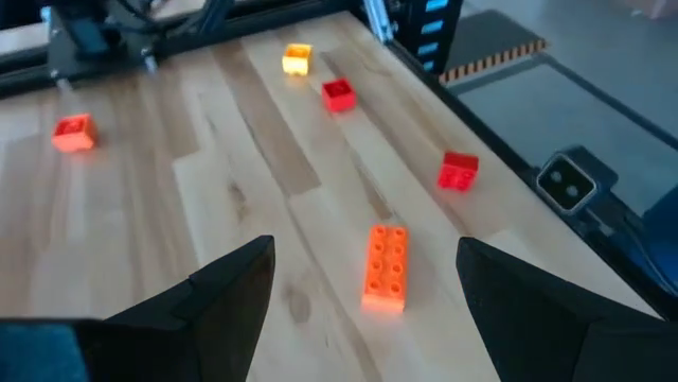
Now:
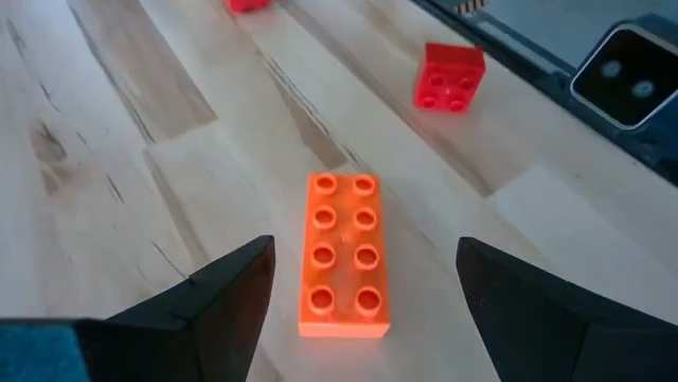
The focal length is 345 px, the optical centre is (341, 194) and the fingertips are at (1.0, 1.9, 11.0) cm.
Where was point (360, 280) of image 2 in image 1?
[392, 279]
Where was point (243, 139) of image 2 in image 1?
[335, 198]
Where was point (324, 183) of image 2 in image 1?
[379, 230]
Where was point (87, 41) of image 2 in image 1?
[248, 129]
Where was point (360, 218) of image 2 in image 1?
[395, 249]
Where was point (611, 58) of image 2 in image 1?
[555, 170]
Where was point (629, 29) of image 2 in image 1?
[563, 156]
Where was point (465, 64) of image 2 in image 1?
[466, 166]
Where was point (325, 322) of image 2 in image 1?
[376, 295]
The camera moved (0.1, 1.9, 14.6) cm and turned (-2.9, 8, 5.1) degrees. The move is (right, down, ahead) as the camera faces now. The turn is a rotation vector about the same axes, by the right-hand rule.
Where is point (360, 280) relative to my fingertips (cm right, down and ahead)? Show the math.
In image 1: (392, 279)
Lens distortion: small
Corrected for the turn = (392, 279) rotated by (2.9, -8, -5.1) degrees = (350, 257)
Parallax in y = 257 − 280 = -23 px
Pixels from centre = 257 − 194 = 63 px
Depth = (focal length × move down − pixels from centre × move ahead) ÷ parallax = (345 × 1.9 − 63 × 14.6) ÷ (-23) = (655.5 − 919.8) ÷ (-23) = -264.3 ÷ (-23) = 11.5 cm
Right of the camera = (x − centre x) × depth ÷ focal length = (360 − 341) × 11.5 ÷ 345 = 0.6 cm
Down from the camera = (y − centre y) × depth ÷ focal length = (280 − 194) × 11.5 ÷ 345 = 2.9 cm
Offset = (right, down, depth) − fingertips = (0.6, 2.9, 11.5) − (1.0, 1.9, 11.0) = (-0.4, 1.0, 0.5) cm
Would the fingertips close on that exact spot? maybe
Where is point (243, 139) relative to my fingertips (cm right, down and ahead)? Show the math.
In image 1: (335, 198)
Lens distortion: small
Corrected for the turn = (335, 198) rotated by (2.9, -8, -5.1) degrees = (286, 183)
Parallax in y = 183 − 139 = 44 px
Pixels from centre = 183 − 194 = -11 px
Depth = (focal length × move down − pixels from centre × move ahead) ÷ parallax = (345 × 1.9 − (-11) × 14.6) ÷ 44 = (655.5 − (-160.6)) ÷ 44 = 816.1 ÷ 44 = 18.5 cm
Right of the camera = (x − centre x) × depth ÷ focal length = (243 − 341) × 18.5 ÷ 345 = -5.3 cm
Down from the camera = (y − centre y) × depth ÷ focal length = (139 − 194) × 18.5 ÷ 345 = -2.9 cm
Offset = (right, down, depth) − fingertips = (-5.3, -2.9, 18.5) − (1.0, 1.9, 11.0) = (-6.3, -4.8, 7.5) cm
Would the fingertips close on that exact spot? no
